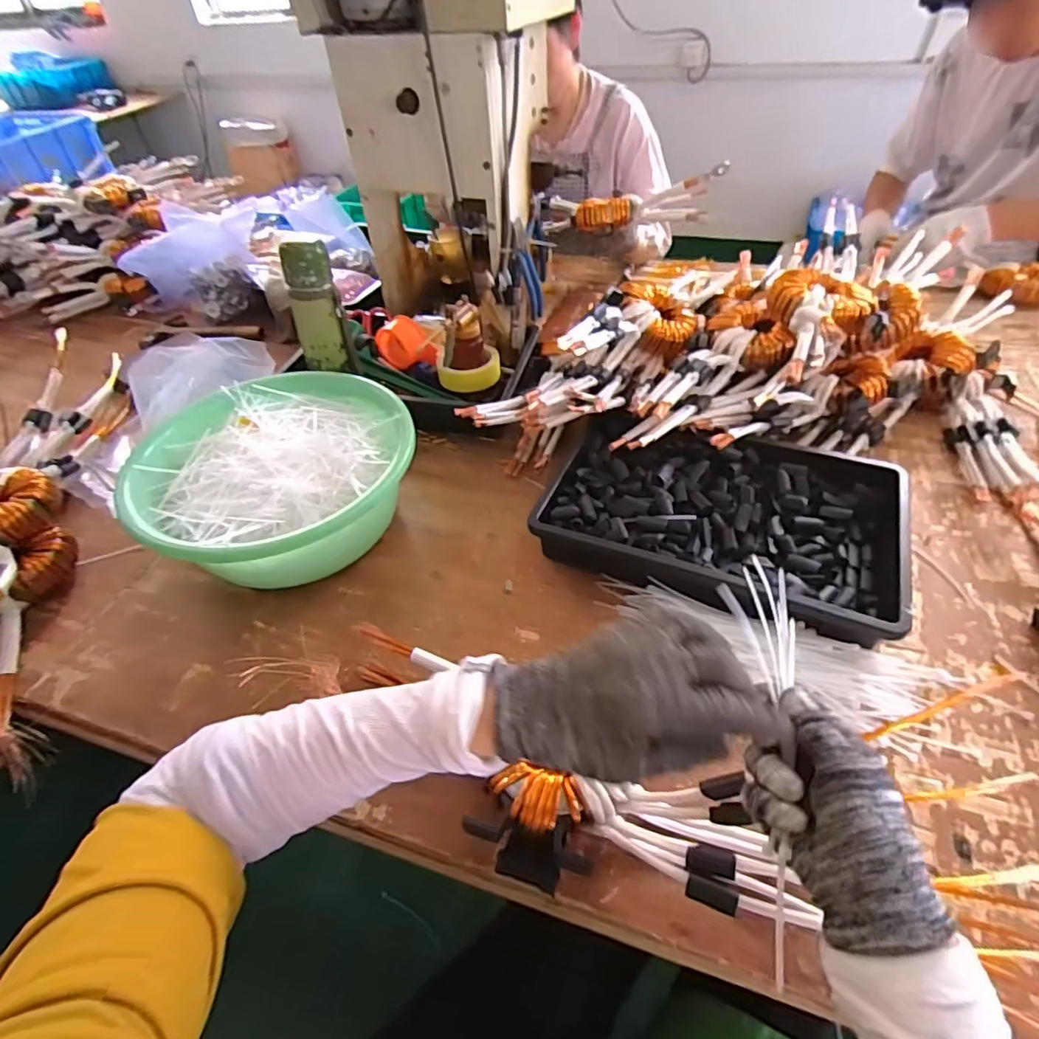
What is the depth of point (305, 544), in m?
0.620
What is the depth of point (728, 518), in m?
0.619
